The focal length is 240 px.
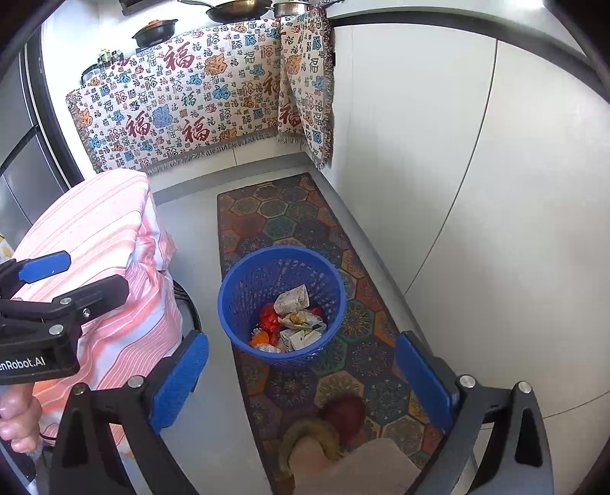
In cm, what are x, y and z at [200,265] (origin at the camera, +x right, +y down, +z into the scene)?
(-35.2, 1.3, 76.7)

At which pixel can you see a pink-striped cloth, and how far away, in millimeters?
(102, 243), 247 millimeters

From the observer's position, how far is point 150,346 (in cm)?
32.7

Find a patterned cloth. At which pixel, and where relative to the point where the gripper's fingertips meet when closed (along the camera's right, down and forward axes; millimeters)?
[183,103], offset (-446, -636, 521)

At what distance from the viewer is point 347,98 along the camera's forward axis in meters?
0.496

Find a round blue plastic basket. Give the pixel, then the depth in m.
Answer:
[232, 281], 0.442 m

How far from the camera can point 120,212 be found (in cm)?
28.8

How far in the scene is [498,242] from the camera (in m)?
0.241

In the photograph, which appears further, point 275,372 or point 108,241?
point 275,372

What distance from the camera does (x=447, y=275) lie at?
36.9 cm

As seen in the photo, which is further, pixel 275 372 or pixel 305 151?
pixel 305 151

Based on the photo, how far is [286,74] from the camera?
2.091 feet

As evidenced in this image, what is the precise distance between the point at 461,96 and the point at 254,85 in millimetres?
769

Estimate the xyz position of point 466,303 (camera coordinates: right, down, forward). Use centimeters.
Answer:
(29.1, 7.4, 32.9)

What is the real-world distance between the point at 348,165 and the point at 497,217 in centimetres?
48.2

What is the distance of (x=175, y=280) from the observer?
734 mm

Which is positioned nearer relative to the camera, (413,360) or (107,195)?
(413,360)

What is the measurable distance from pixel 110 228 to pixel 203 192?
31.72 inches

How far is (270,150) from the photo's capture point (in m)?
0.957

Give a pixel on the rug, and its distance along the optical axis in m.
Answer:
(282, 213), 0.886 m

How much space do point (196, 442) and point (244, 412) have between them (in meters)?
0.173
